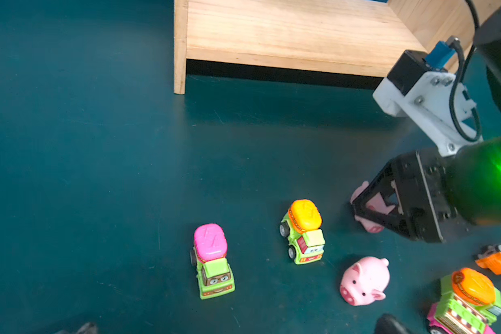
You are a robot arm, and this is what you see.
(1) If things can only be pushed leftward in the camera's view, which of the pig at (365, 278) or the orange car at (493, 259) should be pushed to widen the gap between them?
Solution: the pig
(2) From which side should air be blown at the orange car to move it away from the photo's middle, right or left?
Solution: left
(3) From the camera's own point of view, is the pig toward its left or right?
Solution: right
